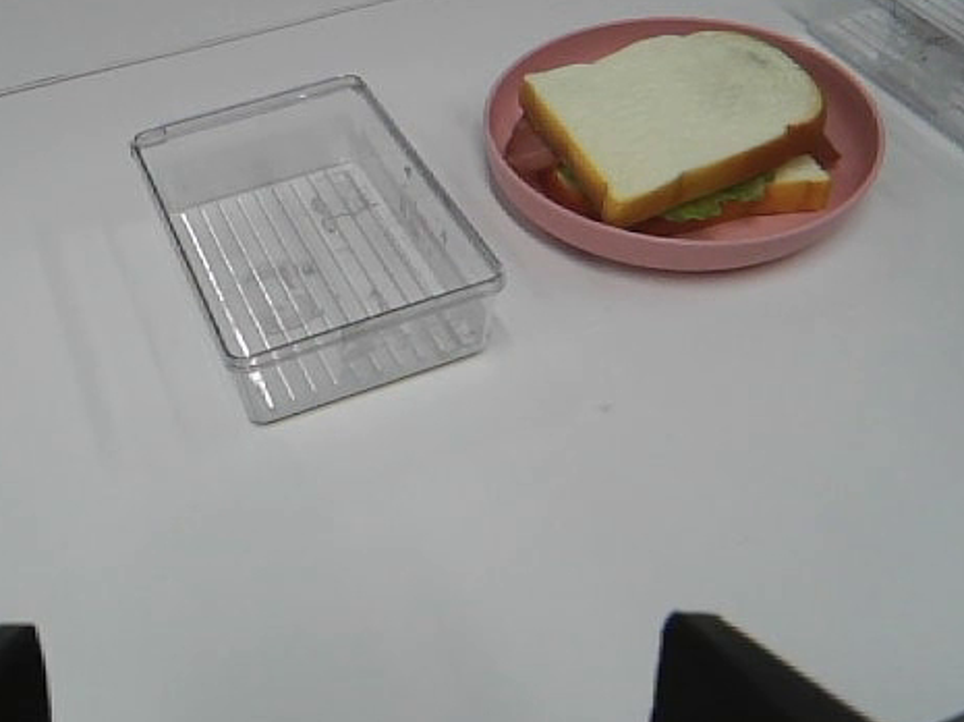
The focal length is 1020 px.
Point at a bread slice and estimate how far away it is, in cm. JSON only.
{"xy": [674, 119], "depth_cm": 52.8}
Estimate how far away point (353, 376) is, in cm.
47.3
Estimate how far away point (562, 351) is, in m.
0.494
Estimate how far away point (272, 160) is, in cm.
58.7
